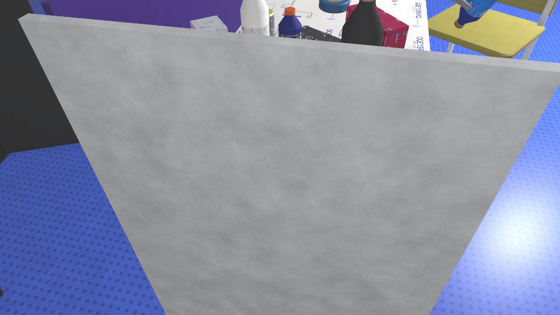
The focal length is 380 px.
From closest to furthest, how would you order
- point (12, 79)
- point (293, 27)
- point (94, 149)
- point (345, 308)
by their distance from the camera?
point (94, 149)
point (345, 308)
point (293, 27)
point (12, 79)

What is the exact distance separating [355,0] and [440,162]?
1193mm

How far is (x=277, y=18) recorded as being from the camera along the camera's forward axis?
1416 millimetres

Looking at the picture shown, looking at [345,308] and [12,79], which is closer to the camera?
[345,308]

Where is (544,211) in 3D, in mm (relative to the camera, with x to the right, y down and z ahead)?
(1090, 223, 1575)

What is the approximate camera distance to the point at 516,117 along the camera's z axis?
1.461 ft

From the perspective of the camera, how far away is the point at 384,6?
4.851ft

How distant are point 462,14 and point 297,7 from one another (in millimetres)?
609

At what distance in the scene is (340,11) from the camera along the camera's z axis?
1434 millimetres

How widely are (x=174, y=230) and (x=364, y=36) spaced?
56.7 centimetres

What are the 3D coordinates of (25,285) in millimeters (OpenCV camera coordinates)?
(-914, 462, 1372)

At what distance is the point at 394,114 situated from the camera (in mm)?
483

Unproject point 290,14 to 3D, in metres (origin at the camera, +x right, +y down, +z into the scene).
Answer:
(0.029, -0.405, 1.082)

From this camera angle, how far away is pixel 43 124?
1829mm

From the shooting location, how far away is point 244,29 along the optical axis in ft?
3.382

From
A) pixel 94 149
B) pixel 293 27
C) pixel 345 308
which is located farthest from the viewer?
pixel 293 27

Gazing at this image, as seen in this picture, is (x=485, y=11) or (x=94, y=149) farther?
(x=485, y=11)

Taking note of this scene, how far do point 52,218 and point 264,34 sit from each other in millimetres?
1218

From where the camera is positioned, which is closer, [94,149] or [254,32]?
[94,149]

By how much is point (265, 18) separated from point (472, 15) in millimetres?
610

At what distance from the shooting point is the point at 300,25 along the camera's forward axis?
1110 mm

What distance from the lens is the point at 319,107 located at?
50.2 cm

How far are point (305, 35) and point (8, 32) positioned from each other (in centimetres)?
120.0
